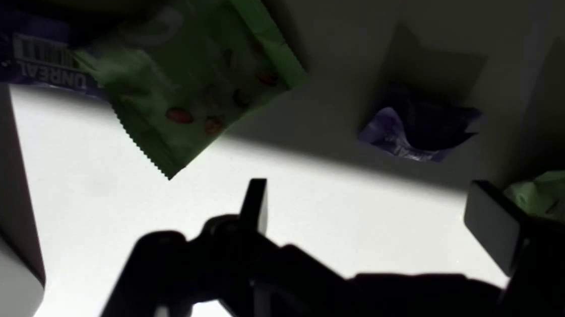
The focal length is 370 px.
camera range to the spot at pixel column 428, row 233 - 29cm.
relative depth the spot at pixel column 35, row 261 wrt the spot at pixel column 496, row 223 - 14cm.
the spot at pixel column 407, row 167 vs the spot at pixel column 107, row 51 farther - The spot at pixel column 407, row 167.
